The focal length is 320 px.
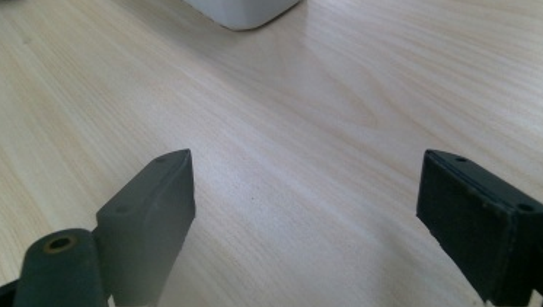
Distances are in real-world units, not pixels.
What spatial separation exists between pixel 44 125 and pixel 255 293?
140mm

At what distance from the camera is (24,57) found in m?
0.198

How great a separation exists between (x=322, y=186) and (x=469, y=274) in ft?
0.223

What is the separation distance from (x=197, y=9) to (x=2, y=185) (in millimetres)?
147

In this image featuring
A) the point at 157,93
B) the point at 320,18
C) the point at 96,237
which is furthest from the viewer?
the point at 320,18

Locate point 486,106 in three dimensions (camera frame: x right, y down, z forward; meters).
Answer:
(0.105, -0.023, 0.150)

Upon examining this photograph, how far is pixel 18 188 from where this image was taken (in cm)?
14.8

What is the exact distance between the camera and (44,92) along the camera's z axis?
0.180 meters

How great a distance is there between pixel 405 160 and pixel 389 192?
18 millimetres

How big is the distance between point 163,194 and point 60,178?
104 mm

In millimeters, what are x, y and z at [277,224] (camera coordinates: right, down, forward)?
(2, 29, 130)

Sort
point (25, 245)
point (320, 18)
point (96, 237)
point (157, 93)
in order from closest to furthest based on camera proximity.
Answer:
point (96, 237), point (25, 245), point (157, 93), point (320, 18)

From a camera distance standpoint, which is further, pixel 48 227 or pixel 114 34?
pixel 114 34

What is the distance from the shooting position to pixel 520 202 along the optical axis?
6.5 centimetres

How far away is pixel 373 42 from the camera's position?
180 mm

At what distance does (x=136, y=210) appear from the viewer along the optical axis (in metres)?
0.066

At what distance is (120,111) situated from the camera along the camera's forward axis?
0.168 m

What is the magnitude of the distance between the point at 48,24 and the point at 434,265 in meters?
0.266

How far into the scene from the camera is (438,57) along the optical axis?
170 mm

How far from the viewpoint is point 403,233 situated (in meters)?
0.123

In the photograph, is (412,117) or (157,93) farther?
(157,93)

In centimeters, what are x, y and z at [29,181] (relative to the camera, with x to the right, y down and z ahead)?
(-11.3, 1.3, 15.0)

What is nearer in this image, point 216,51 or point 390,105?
point 390,105
